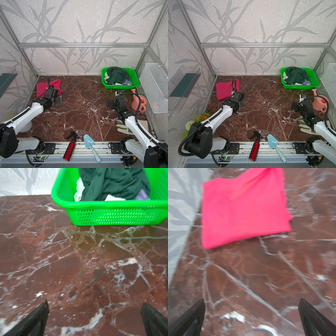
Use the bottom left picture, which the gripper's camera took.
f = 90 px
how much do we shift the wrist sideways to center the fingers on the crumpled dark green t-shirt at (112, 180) 5.5 centimetres to the right
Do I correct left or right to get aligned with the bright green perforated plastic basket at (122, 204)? right
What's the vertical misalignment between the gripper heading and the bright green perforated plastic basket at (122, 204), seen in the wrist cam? 8.2 centimetres up
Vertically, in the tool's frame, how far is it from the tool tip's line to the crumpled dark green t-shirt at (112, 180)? 13.5 centimetres up
